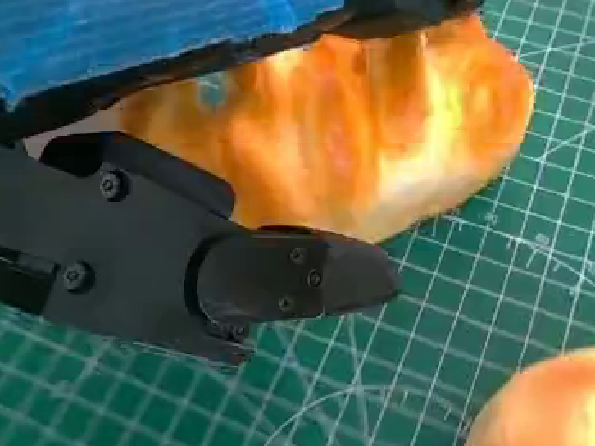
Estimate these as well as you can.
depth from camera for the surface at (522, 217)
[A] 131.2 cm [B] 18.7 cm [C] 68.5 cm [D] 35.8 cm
B
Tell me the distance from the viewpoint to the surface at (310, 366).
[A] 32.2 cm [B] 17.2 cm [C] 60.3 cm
B
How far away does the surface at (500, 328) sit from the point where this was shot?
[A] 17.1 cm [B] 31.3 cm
A
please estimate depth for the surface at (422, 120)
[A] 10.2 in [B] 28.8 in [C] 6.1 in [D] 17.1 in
C
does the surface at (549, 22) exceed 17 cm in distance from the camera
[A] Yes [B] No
A
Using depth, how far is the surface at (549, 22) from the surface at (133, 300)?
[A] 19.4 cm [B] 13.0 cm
A
